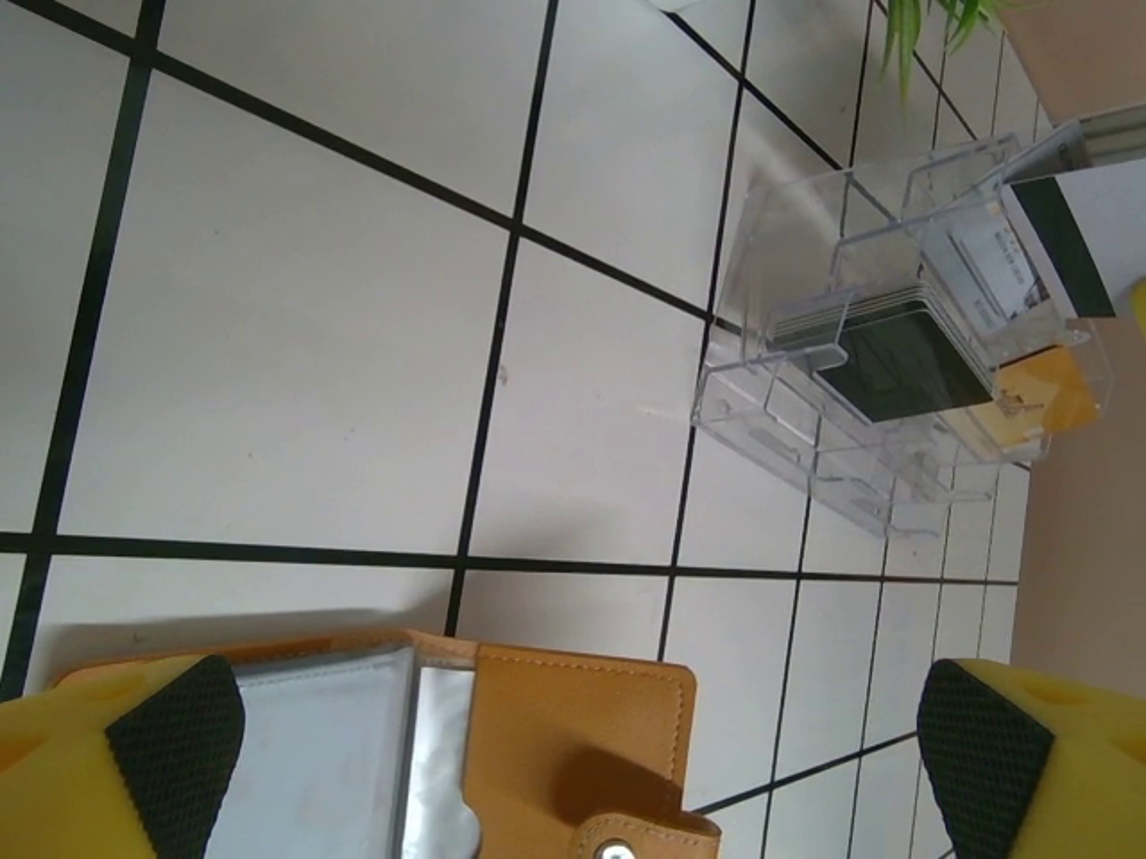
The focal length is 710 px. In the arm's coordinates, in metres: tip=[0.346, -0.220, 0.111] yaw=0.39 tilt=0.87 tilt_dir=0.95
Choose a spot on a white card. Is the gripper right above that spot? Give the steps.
White card: at (1084, 222)
Going straight down, the gripper lands at: (268, 565)
Gap right in the picture ~ 0.222 m
Gap up in the picture ~ 0.099 m
Picture right, in the arm's axes = (cos(yaw), sin(yaw)) = (cos(0.39), sin(0.39)) = (0.925, 0.380)
Picture up, in the arm's axes = (-sin(yaw), cos(yaw)) = (-0.380, 0.925)
Move = gap right * picture right + gap up * picture up = 0.222 * (0.925, 0.380) + 0.099 * (-0.380, 0.925) = (0.168, 0.176) m
Goal = tip + move = (0.346, -0.220) + (0.168, 0.176) = (0.514, -0.044) m
Length of the move = sqrt(0.168**2 + 0.176**2) = 0.243 m
Lined up (within 0.02 m)? 0.243 >= 0.02, so no
